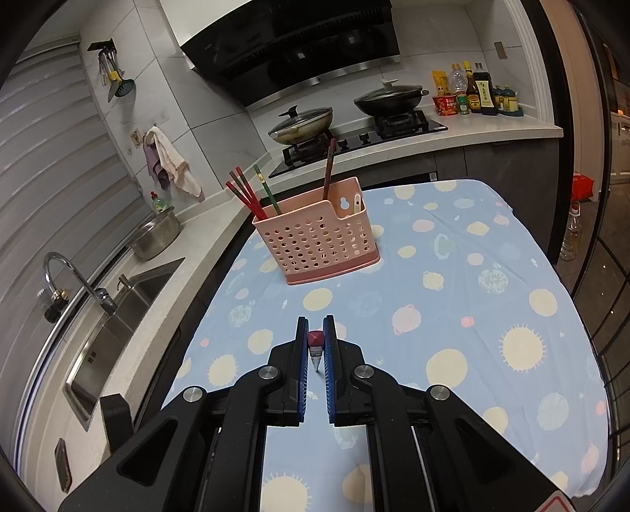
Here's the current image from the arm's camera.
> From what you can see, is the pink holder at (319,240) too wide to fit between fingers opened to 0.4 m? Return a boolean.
false
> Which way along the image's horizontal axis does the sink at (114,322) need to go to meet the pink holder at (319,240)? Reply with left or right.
right
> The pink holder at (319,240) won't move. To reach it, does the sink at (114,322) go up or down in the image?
up
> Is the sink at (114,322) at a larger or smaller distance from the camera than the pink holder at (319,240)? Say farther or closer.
farther
